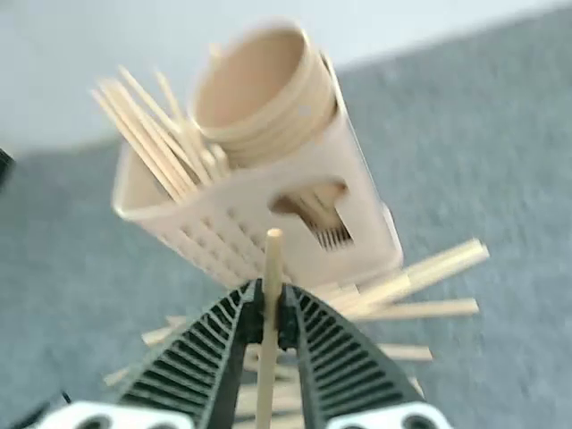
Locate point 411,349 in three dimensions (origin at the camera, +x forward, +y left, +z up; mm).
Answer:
(283, -81, -94)

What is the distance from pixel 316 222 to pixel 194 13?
12.41 inches

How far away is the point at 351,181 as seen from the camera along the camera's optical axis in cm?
23.7

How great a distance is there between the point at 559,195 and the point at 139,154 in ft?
0.993

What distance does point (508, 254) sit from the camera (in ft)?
0.956

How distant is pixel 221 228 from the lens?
252 mm

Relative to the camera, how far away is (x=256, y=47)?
0.753 ft

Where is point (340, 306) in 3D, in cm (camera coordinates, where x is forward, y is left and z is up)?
(31.5, -3.5, -7.1)

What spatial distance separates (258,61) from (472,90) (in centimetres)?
24.4

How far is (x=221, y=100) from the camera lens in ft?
0.783

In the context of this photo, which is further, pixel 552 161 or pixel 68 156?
pixel 68 156

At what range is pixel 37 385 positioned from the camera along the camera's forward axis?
0.408 metres

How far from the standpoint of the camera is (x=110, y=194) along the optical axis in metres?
0.534

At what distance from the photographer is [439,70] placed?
418 millimetres

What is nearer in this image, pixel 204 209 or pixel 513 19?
pixel 204 209

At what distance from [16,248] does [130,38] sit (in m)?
0.324

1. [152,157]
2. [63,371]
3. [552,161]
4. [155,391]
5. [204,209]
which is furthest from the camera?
[63,371]
